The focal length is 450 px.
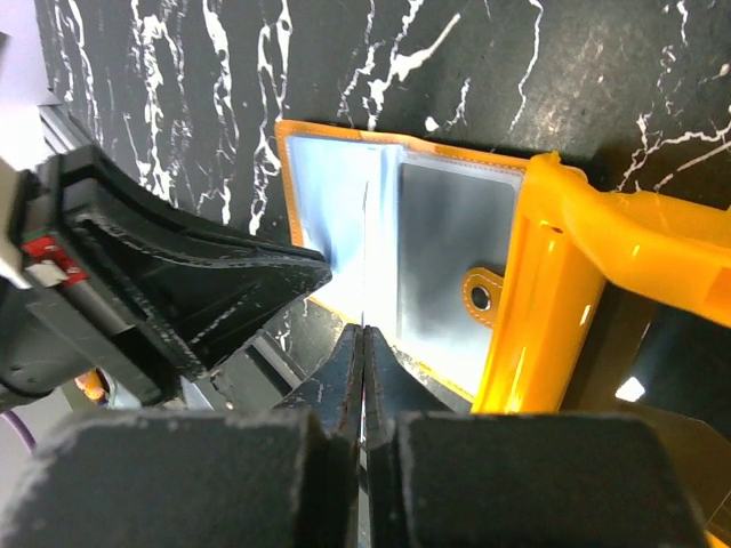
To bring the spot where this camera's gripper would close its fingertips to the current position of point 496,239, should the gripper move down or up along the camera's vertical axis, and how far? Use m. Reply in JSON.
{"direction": "up", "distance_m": 0.034}

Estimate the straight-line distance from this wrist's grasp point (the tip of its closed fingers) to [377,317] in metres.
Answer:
0.076

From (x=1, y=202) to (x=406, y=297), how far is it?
154 mm

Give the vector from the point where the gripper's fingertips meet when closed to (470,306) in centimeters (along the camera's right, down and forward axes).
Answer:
(4.0, -0.9, 2.1)

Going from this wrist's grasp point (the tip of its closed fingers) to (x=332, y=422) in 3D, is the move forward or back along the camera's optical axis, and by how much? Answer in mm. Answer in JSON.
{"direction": "back", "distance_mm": 77}

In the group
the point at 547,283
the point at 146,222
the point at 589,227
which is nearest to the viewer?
the point at 589,227

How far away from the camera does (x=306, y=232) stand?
245mm

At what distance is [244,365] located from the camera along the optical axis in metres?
0.371

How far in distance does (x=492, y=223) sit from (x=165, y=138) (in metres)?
0.285

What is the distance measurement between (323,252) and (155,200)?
8.4 centimetres

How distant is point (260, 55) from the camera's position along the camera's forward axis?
0.235 meters

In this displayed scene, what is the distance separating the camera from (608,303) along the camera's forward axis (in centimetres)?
15.3

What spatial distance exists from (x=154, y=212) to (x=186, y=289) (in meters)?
0.035

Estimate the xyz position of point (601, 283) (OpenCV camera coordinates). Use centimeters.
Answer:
(6.7, 0.1, 12.9)

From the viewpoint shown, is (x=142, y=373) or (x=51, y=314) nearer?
(x=51, y=314)

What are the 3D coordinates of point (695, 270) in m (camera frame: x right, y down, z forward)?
(0.049, -0.001, 0.067)

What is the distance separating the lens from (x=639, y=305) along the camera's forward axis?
0.480 ft

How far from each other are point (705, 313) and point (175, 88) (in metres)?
0.333

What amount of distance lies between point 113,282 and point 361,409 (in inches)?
4.78

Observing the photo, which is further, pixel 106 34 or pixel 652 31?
pixel 106 34

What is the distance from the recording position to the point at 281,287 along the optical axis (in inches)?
8.71

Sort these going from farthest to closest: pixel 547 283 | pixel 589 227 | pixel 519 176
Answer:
pixel 519 176
pixel 547 283
pixel 589 227

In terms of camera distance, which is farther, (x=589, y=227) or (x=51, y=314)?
(x=51, y=314)

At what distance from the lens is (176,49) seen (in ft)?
0.949

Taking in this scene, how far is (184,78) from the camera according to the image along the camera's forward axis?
0.965 ft

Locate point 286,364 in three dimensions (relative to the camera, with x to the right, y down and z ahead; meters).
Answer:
(-0.061, 0.062, 0.325)

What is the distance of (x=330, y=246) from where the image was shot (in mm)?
231
